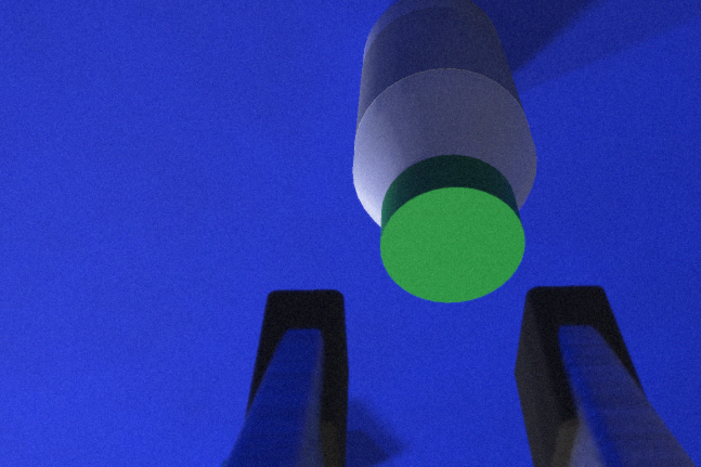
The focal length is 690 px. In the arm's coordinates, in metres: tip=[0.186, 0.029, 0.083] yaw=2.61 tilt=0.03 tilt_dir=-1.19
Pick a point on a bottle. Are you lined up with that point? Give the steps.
Bottle: at (442, 150)
Spot straight below the gripper: (419, 114)
Error right in the picture ≈ 0.005 m
Error up in the picture ≈ -0.003 m
Picture right, in the arm's axes = (cos(yaw), sin(yaw)) = (cos(2.61), sin(2.61)) = (-0.862, 0.507)
Picture up, in the arm's axes = (-sin(yaw), cos(yaw)) = (-0.507, -0.862)
Move = error right × picture right + error up × picture up = 0.005 × (-0.862, 0.507) + (-0.003) × (-0.507, -0.862) = (-0.003, 0.005) m
Goal = tip + move = (0.186, 0.029) + (-0.003, 0.005) = (0.183, 0.034) m
Distance to move = √((-0.003)² + 0.005²) = 0.006 m
Lined up (within 0.02 m)? 0.006 < 0.02, so yes
